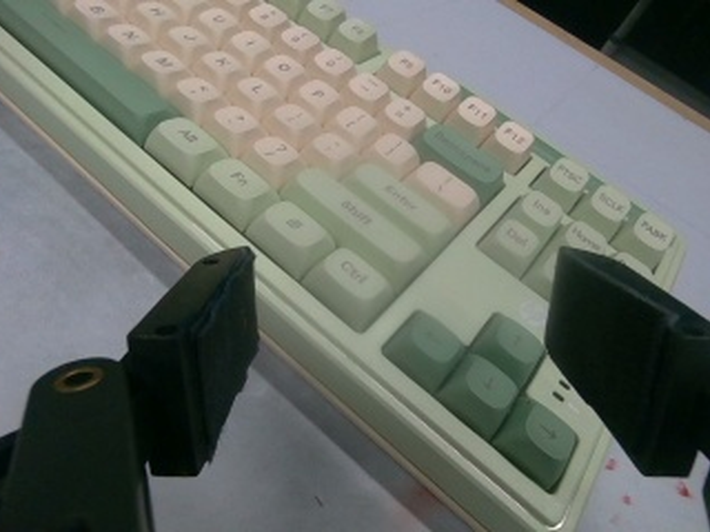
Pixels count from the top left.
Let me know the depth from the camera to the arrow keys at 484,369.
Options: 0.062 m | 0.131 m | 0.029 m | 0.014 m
0.131 m
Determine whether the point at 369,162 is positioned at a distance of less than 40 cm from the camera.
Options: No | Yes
Yes
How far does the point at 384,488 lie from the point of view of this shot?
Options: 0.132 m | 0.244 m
0.132 m
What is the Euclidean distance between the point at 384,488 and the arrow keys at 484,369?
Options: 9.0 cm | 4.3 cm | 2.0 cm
4.3 cm
